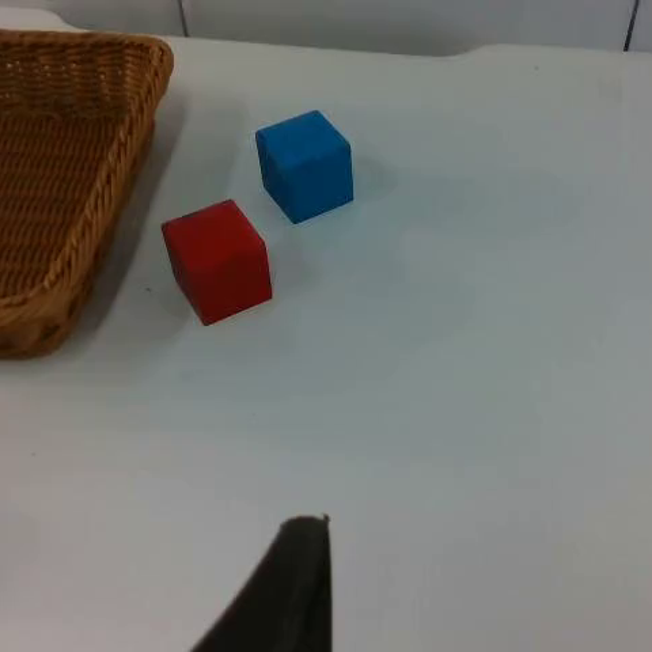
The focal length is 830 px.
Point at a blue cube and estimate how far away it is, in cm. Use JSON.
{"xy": [306, 163], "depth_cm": 54.9}
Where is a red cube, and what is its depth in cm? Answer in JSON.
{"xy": [219, 260], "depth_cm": 48.9}
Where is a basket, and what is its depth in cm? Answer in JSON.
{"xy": [97, 204], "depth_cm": 50.0}
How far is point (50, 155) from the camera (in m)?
0.62
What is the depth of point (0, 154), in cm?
62.1
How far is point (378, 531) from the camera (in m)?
0.42
